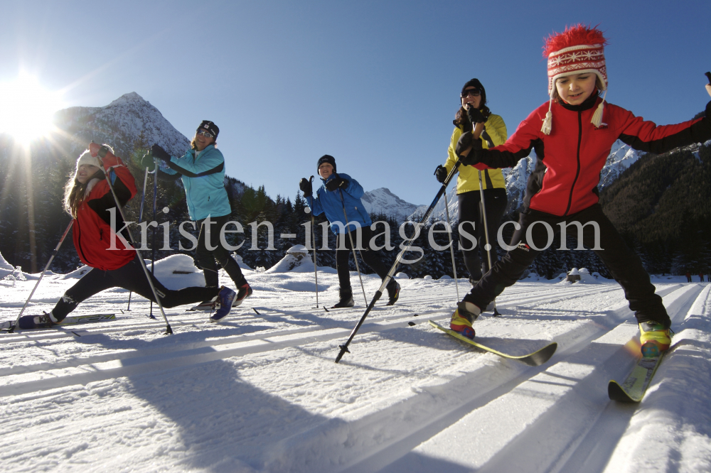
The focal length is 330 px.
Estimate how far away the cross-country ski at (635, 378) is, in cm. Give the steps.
Edge pixels: (609, 398), (662, 354)
Physical size ≈ 24.2 cm
Size in pixels = √((662 − 609)² + (398 − 354)²) = 69 px
Depth = focal length × physical size ÷ size in pixels = 330 × 24.2 ÷ 69 = 115.7 cm
